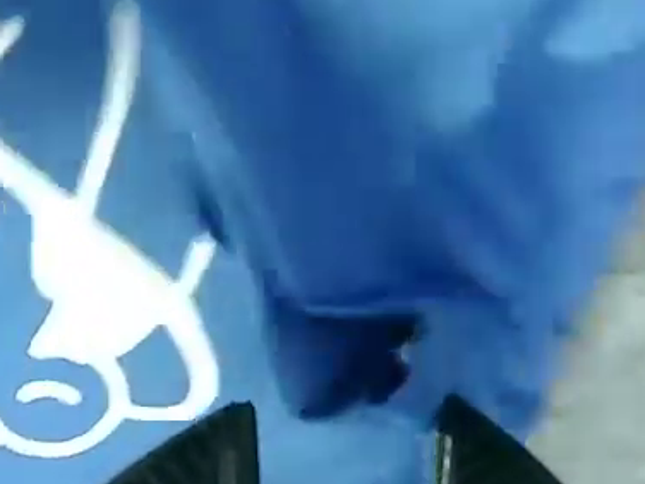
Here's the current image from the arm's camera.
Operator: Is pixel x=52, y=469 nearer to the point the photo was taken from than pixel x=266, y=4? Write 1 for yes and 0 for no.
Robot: 0
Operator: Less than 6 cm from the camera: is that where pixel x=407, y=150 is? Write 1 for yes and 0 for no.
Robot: 0
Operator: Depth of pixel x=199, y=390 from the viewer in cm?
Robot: 13.8
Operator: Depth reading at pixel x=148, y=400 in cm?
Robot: 14.2
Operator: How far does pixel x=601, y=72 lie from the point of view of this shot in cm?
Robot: 12.3
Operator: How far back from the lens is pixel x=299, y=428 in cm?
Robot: 13.6
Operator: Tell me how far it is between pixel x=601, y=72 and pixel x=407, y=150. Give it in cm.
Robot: 3.1
